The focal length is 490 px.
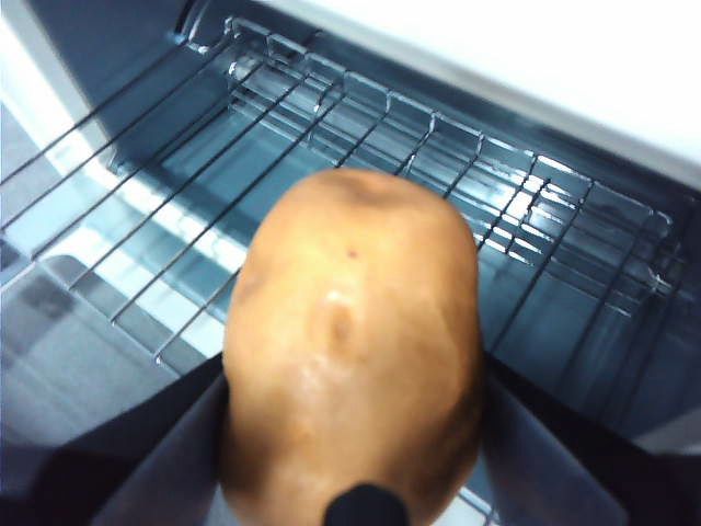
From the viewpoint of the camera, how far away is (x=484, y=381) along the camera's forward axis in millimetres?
111

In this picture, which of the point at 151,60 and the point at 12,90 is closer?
the point at 12,90

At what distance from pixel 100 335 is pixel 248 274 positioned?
0.650 feet

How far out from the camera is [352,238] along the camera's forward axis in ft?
0.298

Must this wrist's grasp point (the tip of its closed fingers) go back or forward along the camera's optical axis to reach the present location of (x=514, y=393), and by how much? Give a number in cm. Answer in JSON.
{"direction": "back", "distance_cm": 3.1}

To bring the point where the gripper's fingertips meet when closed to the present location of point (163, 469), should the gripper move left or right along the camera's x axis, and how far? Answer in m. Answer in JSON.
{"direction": "left", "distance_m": 0.033}

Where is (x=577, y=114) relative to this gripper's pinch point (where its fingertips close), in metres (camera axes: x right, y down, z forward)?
(0.066, -0.070, 0.017)

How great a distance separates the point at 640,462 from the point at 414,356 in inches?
1.44

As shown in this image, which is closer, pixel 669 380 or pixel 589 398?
pixel 669 380

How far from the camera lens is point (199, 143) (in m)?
0.284

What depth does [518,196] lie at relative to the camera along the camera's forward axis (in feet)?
0.898

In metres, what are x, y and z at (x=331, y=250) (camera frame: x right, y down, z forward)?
(-0.005, -0.002, 0.090)

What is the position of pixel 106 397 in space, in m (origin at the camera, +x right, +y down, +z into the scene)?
(-0.124, 0.067, 0.243)

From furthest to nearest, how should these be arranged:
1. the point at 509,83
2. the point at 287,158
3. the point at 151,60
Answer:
the point at 287,158 → the point at 151,60 → the point at 509,83

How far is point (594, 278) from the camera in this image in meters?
0.246

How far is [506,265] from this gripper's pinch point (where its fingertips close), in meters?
0.148

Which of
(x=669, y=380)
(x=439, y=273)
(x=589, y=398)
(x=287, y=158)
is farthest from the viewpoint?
(x=287, y=158)

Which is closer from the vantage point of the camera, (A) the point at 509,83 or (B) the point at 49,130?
(A) the point at 509,83

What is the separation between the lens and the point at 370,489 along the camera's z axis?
0.080m

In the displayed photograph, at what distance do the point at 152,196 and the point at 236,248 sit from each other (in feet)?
0.187

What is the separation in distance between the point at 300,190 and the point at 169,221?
0.175m

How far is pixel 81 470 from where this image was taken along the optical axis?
0.206 feet

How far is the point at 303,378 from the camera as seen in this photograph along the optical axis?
0.282 ft

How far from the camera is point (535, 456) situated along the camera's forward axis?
0.092 metres

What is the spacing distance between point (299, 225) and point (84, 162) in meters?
0.189

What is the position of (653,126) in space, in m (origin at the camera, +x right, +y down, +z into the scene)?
(0.083, -0.038, 0.140)

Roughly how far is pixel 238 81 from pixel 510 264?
193 millimetres
